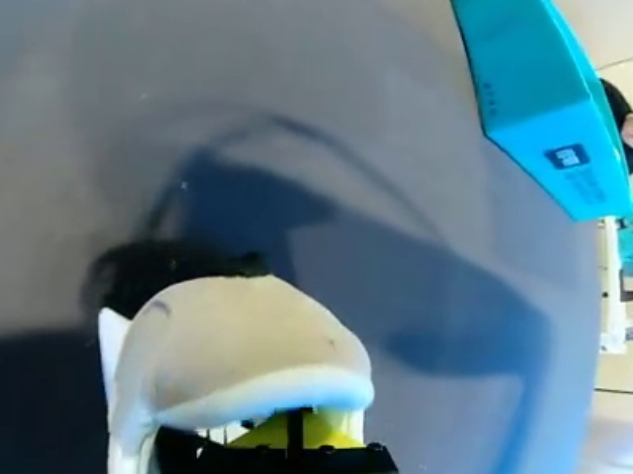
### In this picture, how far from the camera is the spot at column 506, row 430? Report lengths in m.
Approximately 0.298 m

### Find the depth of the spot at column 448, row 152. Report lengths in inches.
Approximately 11.3 in

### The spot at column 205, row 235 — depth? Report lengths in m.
Approximately 0.166 m

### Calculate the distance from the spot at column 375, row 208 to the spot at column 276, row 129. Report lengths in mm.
Approximately 85 mm

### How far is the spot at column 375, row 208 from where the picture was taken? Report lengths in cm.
Approximately 22.8 cm

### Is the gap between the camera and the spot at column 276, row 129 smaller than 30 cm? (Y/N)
Y

